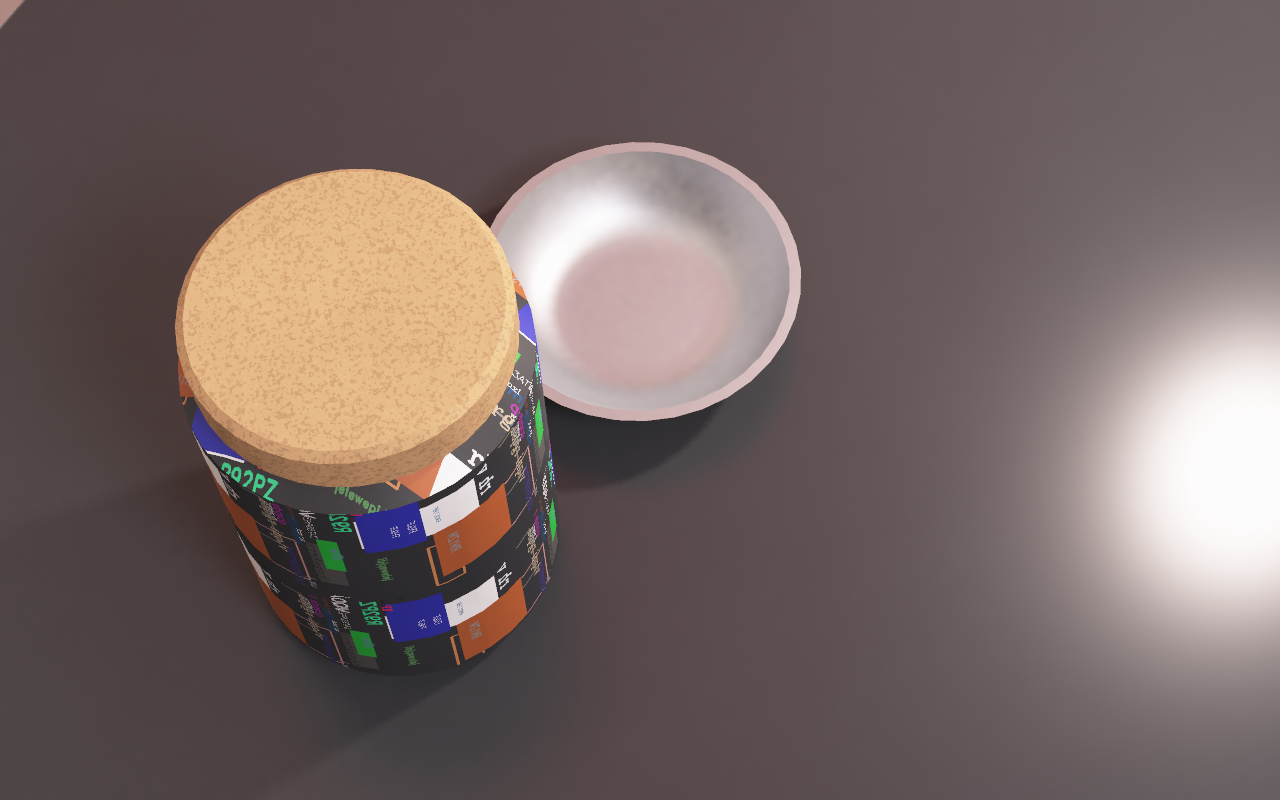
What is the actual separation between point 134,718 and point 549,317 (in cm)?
15.2

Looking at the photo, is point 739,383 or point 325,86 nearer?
point 739,383

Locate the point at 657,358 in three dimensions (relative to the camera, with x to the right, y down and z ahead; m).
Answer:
(0.005, -0.011, 0.598)

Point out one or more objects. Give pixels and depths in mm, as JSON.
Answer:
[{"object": "jar", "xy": [373, 417], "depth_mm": 458}]

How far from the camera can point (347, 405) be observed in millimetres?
459

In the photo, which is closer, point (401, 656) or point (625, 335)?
point (401, 656)

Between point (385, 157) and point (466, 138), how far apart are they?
0.024 metres

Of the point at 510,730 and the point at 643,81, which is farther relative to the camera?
the point at 643,81

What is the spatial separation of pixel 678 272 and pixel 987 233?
88 mm

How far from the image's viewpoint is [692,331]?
0.601 m

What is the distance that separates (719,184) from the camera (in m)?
0.608

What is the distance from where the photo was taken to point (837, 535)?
0.576m

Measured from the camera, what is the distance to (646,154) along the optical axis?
0.610 meters

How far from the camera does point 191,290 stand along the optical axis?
47.3 cm

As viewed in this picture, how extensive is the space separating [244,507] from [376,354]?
0.169ft

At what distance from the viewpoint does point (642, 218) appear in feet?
2.022

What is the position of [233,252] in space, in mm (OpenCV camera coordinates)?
(-88, -32, 478)

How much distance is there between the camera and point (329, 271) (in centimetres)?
47.5
